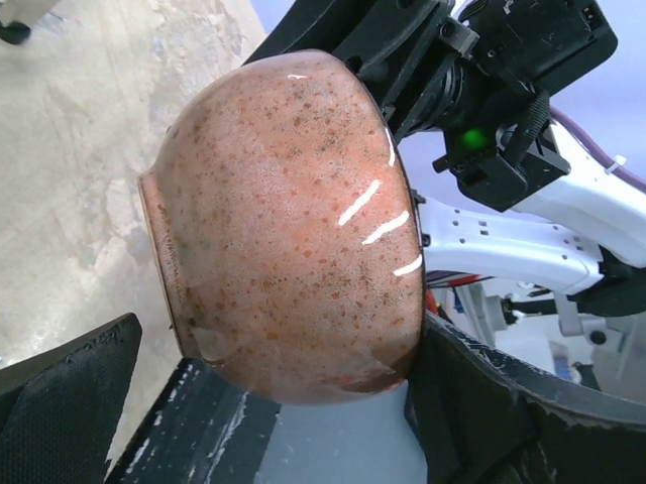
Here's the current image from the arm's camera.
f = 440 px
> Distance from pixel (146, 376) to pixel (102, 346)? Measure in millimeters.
201 mm
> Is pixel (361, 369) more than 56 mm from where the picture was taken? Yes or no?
Yes
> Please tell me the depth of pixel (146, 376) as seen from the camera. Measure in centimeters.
29.2 cm
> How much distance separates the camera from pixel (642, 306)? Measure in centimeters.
43.7 cm
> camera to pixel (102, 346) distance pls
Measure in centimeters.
11.2 cm
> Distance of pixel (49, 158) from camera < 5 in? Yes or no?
No
